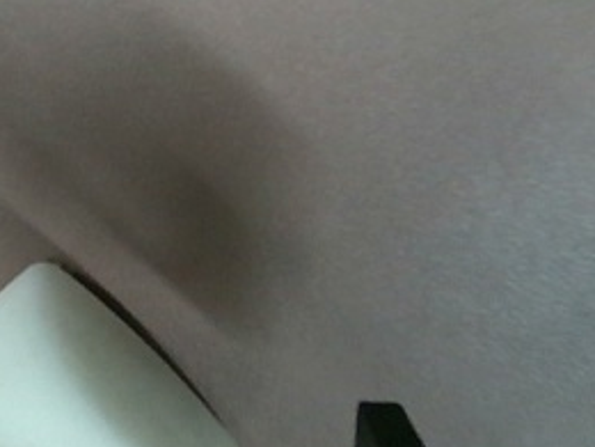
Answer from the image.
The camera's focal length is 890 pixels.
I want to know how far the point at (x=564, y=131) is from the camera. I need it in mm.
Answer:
approx. 181 mm
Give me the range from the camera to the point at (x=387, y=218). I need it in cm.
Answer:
approx. 18.2 cm
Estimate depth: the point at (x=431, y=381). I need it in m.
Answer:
approx. 0.196 m
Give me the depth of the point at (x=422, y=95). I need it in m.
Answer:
approx. 0.174 m
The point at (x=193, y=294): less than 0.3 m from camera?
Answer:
yes
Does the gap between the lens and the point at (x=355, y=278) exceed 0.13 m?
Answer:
yes
